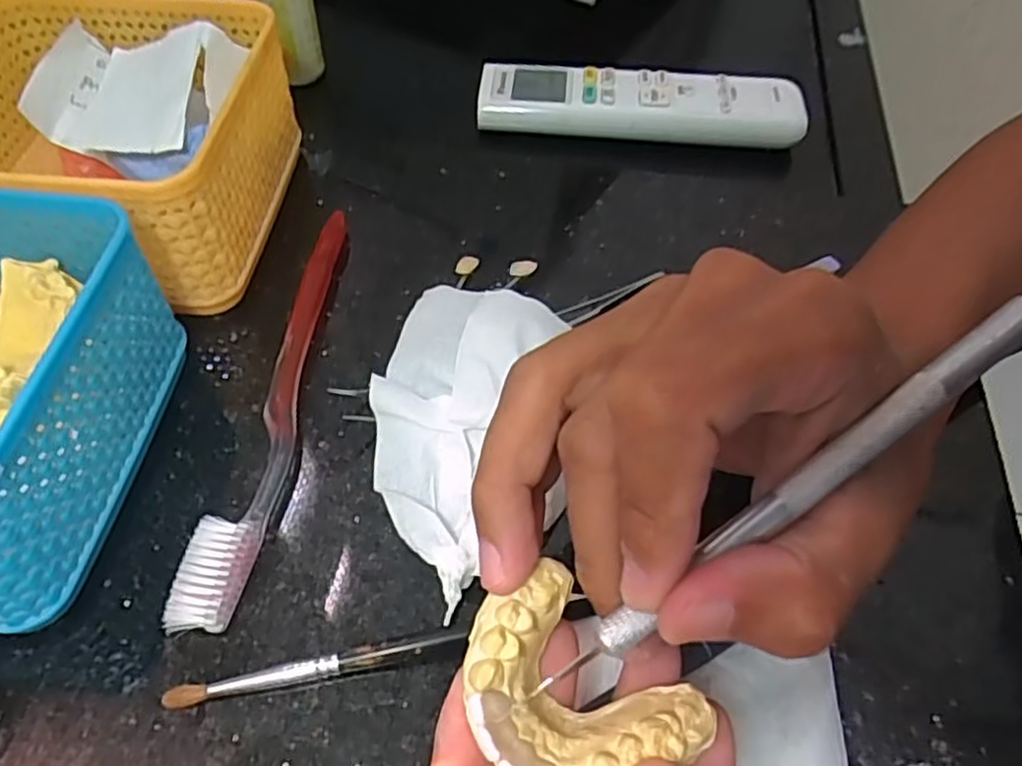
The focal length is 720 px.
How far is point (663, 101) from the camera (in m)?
0.392
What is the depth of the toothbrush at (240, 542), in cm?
26.6
